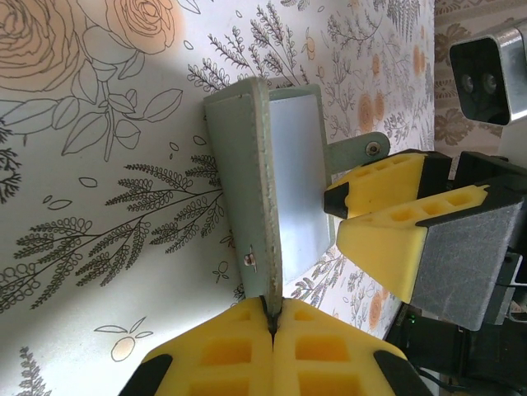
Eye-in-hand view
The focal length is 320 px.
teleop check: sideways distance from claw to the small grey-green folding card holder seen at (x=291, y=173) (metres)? Right: 0.010m.
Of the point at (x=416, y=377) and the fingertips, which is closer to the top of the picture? The fingertips.
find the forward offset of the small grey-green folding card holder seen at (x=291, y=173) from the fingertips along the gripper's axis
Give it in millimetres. 75mm.
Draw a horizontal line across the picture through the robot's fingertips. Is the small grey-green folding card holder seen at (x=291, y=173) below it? No.
